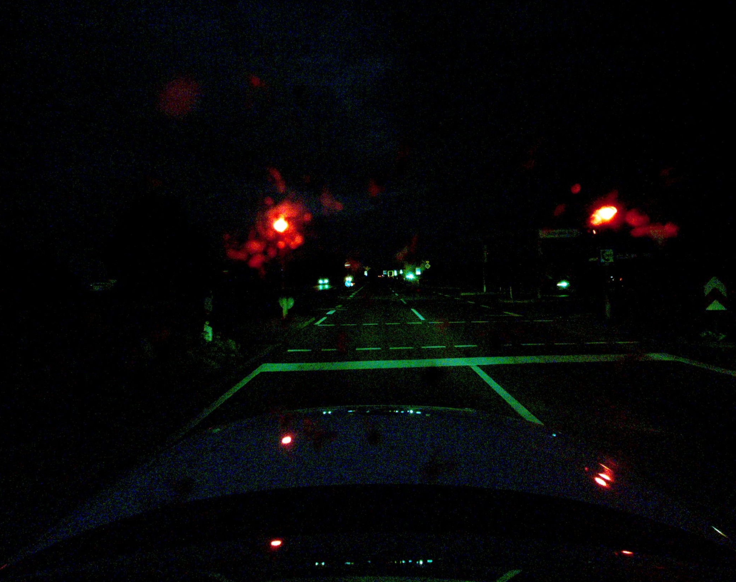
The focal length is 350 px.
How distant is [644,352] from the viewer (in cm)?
649

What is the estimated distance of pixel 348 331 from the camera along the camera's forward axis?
382 inches

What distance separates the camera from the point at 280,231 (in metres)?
11.6

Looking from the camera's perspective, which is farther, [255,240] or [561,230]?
[255,240]

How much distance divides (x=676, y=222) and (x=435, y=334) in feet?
30.4

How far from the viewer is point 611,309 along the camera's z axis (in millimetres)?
13752

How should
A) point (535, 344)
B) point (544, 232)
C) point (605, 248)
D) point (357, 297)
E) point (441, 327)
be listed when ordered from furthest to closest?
point (357, 297), point (544, 232), point (605, 248), point (441, 327), point (535, 344)

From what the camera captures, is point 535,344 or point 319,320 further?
point 319,320

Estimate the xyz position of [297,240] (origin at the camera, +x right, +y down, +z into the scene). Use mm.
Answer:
(-2471, -1741, 11966)

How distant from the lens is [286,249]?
11.7 m

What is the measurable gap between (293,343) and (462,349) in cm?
381

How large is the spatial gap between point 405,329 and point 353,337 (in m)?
1.80

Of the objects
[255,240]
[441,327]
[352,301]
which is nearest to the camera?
[441,327]

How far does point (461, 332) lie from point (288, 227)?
6970 mm

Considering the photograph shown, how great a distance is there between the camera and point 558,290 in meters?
23.8

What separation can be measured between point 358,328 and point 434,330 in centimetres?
223

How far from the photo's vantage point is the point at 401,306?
56.5ft

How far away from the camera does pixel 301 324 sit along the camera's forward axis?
10918mm

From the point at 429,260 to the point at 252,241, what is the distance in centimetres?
2303

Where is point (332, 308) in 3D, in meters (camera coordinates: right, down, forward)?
(-1.75, 0.82, 16.99)

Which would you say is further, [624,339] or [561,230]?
[561,230]

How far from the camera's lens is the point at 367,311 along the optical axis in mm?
14910

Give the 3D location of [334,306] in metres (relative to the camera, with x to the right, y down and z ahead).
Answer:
(-1.80, 0.78, 18.27)
